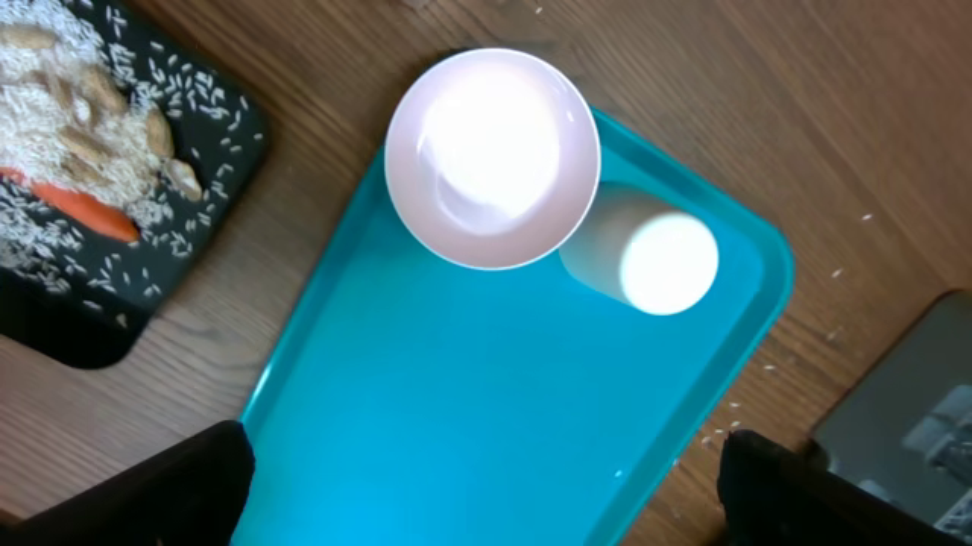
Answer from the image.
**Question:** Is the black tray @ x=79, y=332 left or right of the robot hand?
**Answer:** left

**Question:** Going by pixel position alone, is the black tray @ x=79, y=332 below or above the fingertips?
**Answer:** above

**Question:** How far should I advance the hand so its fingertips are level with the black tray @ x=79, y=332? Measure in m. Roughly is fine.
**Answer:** 0.19 m

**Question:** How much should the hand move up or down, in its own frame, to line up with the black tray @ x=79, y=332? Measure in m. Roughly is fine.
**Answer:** down by 0.09 m

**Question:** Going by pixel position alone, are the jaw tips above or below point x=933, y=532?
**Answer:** above

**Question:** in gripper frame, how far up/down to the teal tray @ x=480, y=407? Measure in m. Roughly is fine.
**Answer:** down by 0.18 m

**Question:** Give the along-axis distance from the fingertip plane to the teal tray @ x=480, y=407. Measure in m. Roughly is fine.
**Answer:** 0.21 m

